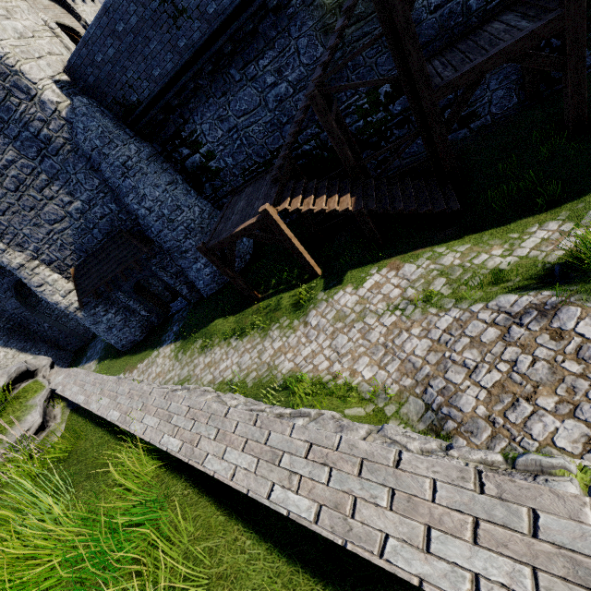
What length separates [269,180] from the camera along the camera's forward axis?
11.3 metres

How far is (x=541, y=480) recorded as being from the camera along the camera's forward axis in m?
2.03

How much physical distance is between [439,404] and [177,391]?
4.88 meters

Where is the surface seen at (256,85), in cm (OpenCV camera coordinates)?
(-149, -798, 1122)

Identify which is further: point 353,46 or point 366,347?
point 353,46

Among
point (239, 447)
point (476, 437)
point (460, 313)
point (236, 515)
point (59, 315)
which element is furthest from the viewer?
point (59, 315)

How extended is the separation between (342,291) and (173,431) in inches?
285

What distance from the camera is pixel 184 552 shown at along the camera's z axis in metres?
2.43

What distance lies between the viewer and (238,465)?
2121 mm

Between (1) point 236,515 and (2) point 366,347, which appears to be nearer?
(1) point 236,515

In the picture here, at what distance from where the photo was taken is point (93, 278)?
15.3m

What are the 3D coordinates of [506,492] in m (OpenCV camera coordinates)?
(0.89, 0.83, 1.25)

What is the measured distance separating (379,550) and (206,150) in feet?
49.0

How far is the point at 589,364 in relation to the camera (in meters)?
4.24

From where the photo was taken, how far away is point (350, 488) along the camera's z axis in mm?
1604

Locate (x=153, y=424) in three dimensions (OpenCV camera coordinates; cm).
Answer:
(-147, 133, 306)

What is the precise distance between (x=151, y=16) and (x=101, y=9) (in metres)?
1.73

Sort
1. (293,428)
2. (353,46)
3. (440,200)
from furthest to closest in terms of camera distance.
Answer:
(353,46) > (440,200) > (293,428)

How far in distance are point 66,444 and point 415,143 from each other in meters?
14.0

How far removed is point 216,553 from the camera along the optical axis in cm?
240

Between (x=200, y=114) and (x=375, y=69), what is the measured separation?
6988 mm

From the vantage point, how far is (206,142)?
1309cm

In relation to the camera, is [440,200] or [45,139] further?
[45,139]
